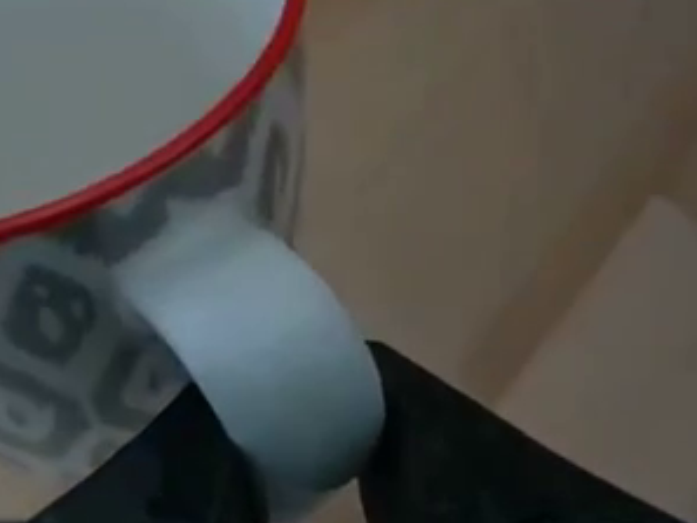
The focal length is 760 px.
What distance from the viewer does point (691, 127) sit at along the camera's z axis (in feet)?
0.732

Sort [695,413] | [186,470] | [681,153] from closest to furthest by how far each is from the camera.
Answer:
1. [186,470]
2. [695,413]
3. [681,153]

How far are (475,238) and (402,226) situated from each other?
0.019m

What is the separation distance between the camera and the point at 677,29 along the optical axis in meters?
0.233

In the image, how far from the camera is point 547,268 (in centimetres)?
20.6

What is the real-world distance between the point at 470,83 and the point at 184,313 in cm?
16.0

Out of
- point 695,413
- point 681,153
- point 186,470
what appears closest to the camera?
point 186,470

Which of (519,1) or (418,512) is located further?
(519,1)

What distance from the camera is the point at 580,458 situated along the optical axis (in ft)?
0.628

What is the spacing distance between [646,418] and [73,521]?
168 millimetres

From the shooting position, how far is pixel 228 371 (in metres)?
0.078

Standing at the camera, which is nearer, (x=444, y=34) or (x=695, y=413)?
(x=695, y=413)

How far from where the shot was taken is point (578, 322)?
7.97 inches

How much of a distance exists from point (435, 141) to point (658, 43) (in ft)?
0.240

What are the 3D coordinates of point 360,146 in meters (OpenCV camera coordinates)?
(0.002, -0.032, 0.212)

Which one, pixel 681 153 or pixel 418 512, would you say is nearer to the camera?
pixel 418 512

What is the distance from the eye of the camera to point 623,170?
217 millimetres

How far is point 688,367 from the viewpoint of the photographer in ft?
0.661

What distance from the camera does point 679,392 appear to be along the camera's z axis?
19.9cm

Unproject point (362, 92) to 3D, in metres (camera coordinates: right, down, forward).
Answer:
(0.003, -0.048, 0.218)

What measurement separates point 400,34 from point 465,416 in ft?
0.539

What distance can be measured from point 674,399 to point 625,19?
0.110 m

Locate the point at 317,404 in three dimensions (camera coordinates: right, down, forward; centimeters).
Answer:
(-0.3, 1.5, 8.0)
